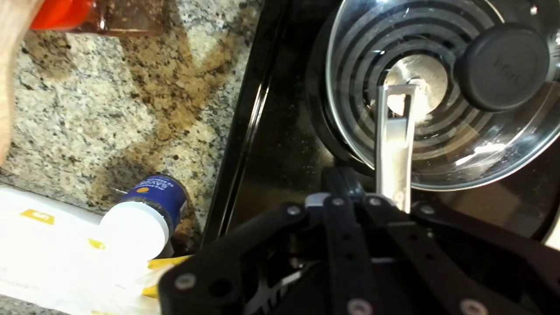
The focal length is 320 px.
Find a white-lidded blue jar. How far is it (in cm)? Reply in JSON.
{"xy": [141, 220], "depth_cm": 31.7}
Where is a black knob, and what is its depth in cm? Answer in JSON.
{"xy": [502, 62], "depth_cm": 19.4}
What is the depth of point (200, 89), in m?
0.349
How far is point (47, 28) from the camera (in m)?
0.193
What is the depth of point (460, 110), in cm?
27.9
